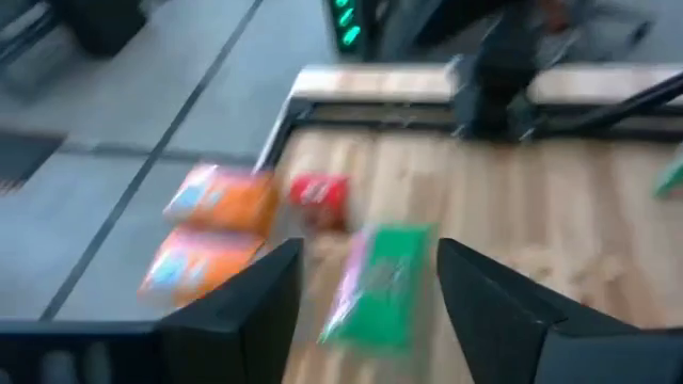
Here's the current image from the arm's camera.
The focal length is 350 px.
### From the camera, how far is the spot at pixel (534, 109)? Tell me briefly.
The estimated depth of the spot at pixel (534, 109) from the camera is 56.7 cm.

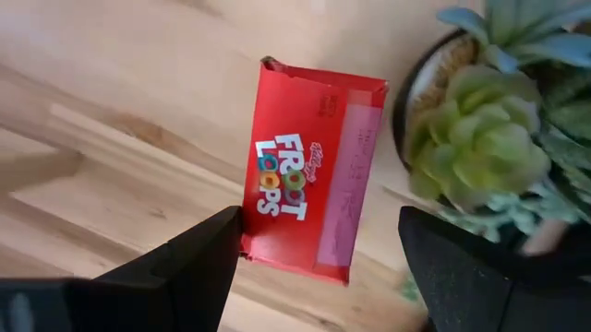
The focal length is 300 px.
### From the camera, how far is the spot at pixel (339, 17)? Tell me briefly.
The estimated depth of the spot at pixel (339, 17) from the camera is 20.3 cm.

